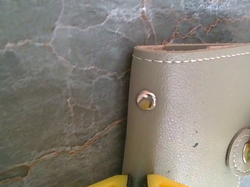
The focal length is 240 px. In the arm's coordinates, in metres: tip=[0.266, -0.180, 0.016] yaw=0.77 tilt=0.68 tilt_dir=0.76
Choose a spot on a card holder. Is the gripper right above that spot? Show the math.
Card holder: at (197, 102)
Spot straight below the gripper: (136, 186)
Offset right in the image ≈ 0.021 m
Offset up in the image ≈ 0.032 m
Image right, in the arm's axes = (cos(yaw), sin(yaw)) = (cos(0.77), sin(0.77)) = (0.718, 0.696)
Image up, in the arm's axes = (-sin(yaw), cos(yaw)) = (-0.696, 0.718)
Move = offset right × image right + offset up × image up = 0.021 × (0.718, 0.696) + 0.032 × (-0.696, 0.718) = (-0.007, 0.038) m
Target = tip + move = (0.266, -0.180) + (-0.007, 0.038) = (0.259, -0.142) m
Distance to move = √((-0.007)² + 0.038²) = 0.039 m
Lined up (within 0.02 m)? 0.039 ≥ 0.02, so no
